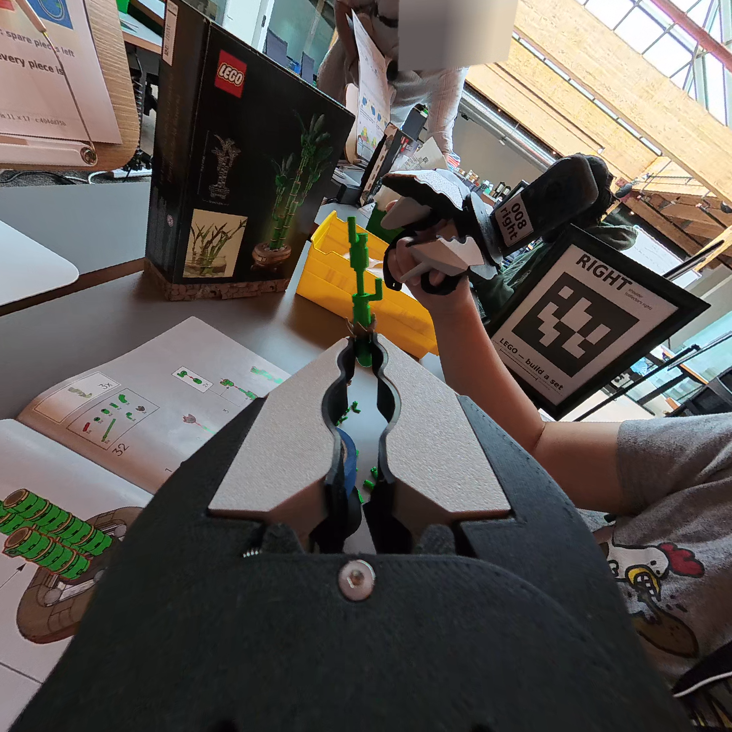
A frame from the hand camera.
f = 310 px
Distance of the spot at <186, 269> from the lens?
0.360 m or so.

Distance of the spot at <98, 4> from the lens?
0.243 m or so.

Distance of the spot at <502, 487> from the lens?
0.069 m or so.

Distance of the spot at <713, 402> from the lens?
1.399 m or so.

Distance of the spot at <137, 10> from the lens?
1.597 m or so.

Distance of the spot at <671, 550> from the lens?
0.281 m or so.

